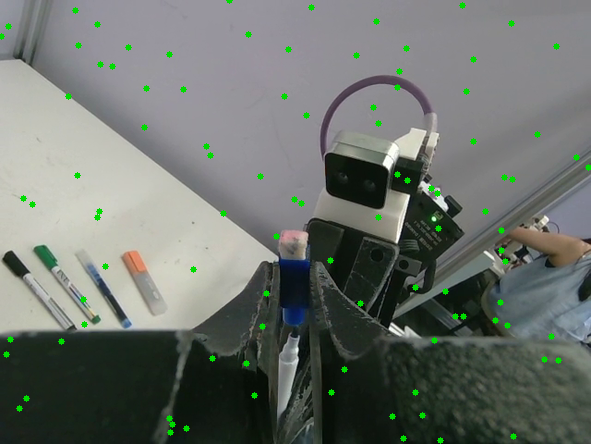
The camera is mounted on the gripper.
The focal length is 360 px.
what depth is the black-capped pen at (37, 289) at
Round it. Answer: 18 inches
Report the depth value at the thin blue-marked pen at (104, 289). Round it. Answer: 21 inches
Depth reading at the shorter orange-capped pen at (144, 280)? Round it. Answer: 22 inches
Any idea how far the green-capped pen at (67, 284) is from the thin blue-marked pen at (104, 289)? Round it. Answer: 2 inches
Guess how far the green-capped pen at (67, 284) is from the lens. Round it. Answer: 20 inches
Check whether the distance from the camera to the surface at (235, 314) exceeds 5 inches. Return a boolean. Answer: False
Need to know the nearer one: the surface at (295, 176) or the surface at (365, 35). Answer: The surface at (365, 35)
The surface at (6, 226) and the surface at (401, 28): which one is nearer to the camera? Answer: The surface at (6, 226)
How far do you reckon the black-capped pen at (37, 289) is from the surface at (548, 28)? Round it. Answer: 33 inches
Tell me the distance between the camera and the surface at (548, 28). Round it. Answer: 22 inches
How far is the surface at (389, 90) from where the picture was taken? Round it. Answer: 26 inches
